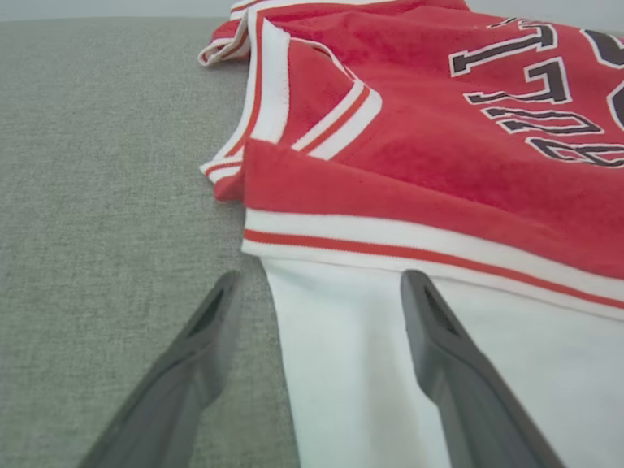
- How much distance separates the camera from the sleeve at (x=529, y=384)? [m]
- 0.116m.
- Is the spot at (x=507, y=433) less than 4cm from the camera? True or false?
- False.
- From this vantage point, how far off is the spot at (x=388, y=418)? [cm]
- 10.7cm.
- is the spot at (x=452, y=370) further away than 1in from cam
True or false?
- True.
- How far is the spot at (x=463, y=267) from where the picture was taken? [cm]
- 13.8cm.
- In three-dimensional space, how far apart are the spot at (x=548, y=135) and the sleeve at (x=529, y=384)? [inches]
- 5.2in.
